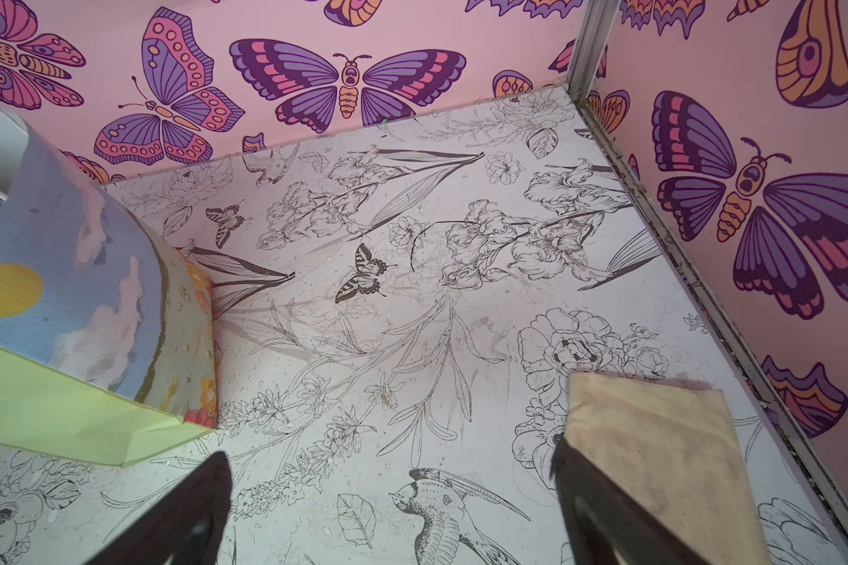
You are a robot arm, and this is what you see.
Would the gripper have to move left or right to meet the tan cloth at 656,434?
Right.
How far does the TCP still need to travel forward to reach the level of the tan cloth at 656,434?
14.4 cm.
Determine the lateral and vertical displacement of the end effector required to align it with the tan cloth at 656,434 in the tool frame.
Right 23.4 cm and down 15.2 cm.
